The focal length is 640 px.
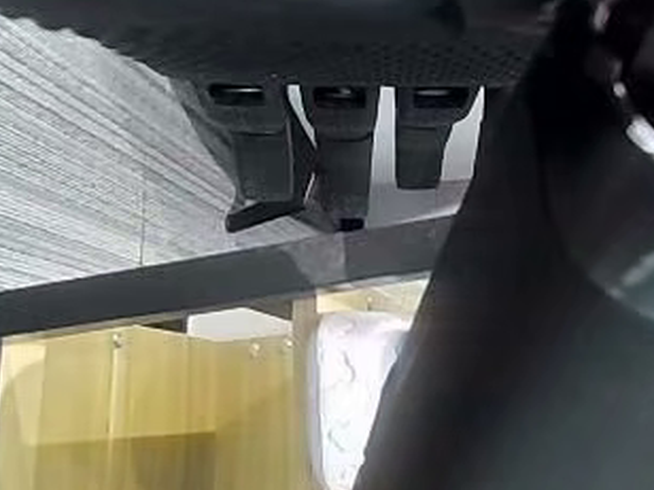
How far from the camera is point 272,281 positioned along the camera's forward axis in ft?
0.916

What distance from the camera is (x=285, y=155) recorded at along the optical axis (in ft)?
0.506

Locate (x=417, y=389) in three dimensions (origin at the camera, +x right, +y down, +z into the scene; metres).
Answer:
(0.010, 0.016, 0.072)

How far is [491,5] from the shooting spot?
0.186ft

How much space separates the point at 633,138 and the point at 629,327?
0.052 ft

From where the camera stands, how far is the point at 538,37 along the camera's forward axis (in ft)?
0.208

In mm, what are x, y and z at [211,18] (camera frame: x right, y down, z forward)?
(-11, -22, 62)

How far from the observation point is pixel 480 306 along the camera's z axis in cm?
6.2

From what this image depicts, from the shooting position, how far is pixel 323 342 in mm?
285

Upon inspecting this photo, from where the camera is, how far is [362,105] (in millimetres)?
123

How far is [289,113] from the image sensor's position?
139 millimetres

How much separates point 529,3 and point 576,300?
0.028 meters

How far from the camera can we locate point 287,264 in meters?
0.278

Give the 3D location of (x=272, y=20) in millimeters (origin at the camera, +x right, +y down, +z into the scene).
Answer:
(-5, -22, 62)
